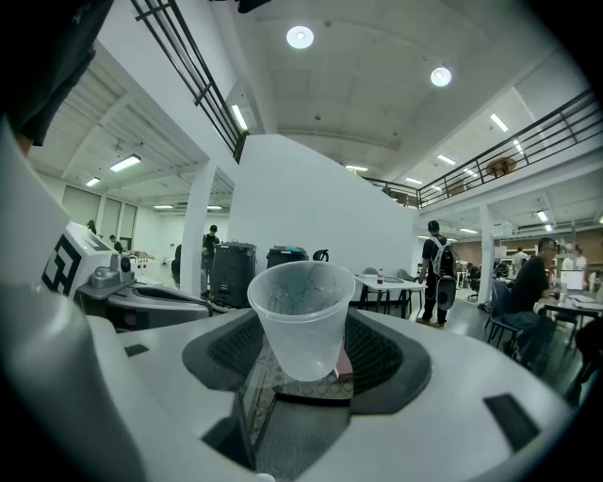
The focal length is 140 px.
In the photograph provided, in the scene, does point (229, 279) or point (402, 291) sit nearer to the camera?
point (402, 291)

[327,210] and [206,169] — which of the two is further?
[327,210]

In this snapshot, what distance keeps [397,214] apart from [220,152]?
372.9 cm

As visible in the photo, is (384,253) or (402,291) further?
(384,253)

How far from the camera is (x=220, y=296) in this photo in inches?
71.10

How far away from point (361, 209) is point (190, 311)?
9.885ft

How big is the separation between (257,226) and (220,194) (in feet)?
7.699

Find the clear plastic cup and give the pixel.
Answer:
(301, 312)

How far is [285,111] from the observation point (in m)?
4.251

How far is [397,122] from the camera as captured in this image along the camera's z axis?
3.893 metres

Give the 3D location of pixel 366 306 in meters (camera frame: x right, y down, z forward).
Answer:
(1.232, 1.269, 2.449)

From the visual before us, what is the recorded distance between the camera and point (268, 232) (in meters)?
2.603

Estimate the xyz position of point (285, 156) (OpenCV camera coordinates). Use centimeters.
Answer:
(-36.9, -176.5, 274.8)

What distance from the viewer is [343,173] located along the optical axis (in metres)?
2.778

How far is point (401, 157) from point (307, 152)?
17.039 feet

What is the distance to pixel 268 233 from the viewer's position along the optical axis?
2.600 meters

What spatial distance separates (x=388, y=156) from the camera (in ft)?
19.244

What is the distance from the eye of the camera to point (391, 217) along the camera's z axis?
2.773 metres
